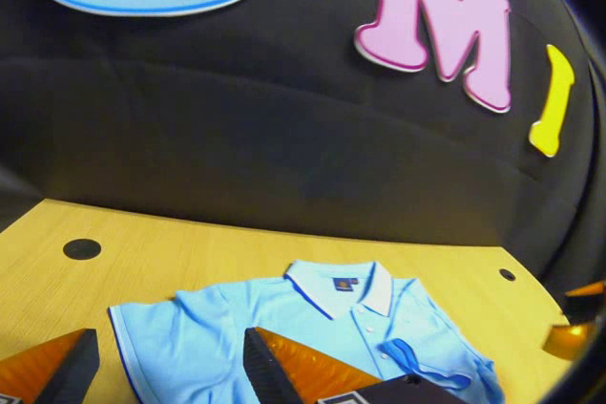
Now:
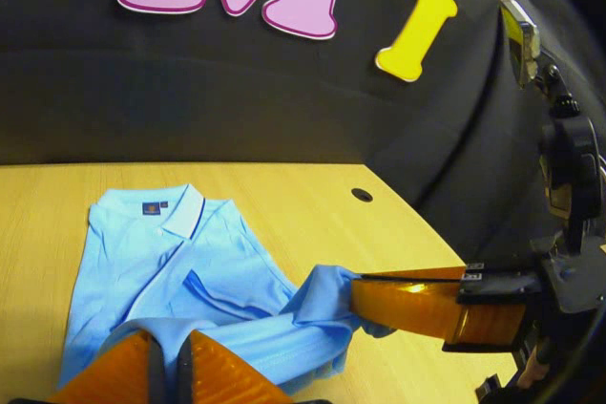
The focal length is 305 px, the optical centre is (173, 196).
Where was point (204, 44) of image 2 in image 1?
[415, 106]
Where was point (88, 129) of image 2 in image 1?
[284, 185]
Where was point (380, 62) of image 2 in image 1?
[532, 137]
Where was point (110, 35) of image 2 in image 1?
[344, 82]
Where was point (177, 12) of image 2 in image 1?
[405, 70]
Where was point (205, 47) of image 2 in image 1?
[417, 111]
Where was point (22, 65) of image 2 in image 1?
[239, 93]
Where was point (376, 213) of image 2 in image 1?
[516, 292]
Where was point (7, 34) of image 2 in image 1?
[230, 52]
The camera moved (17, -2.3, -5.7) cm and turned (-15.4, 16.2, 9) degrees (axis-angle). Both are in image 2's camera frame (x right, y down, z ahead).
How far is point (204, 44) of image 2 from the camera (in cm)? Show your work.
Same point in image 1: (415, 106)
Lens distortion: too large to triangulate
Depth by eye ≈ 38.7 cm
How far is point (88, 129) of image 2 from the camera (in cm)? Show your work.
Same point in image 1: (284, 185)
Lens distortion: too large to triangulate
Depth by eye ≈ 48.7 cm
